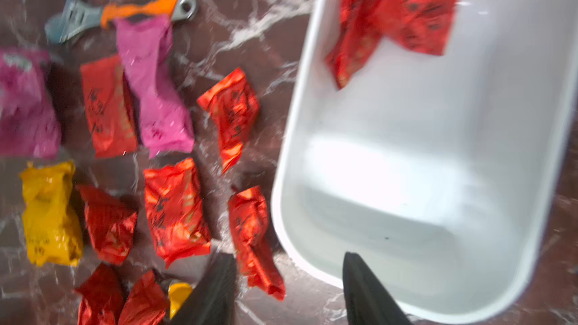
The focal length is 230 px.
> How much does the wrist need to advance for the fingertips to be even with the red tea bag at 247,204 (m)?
0.095m.
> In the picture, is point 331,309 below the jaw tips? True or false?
True.
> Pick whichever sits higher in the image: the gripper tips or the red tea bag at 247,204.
The red tea bag at 247,204.
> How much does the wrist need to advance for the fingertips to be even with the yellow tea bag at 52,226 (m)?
0.110m.
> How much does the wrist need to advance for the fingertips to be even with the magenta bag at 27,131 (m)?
0.162m.
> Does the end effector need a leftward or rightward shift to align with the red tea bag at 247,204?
Left.
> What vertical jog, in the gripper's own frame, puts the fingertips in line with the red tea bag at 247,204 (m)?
Down by 0.057m.
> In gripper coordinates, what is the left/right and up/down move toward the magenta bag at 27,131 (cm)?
Left by 29.1cm; down by 2.0cm.
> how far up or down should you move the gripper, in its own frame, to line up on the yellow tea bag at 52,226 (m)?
Down by 0.099m.
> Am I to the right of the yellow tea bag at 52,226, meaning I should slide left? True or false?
True.
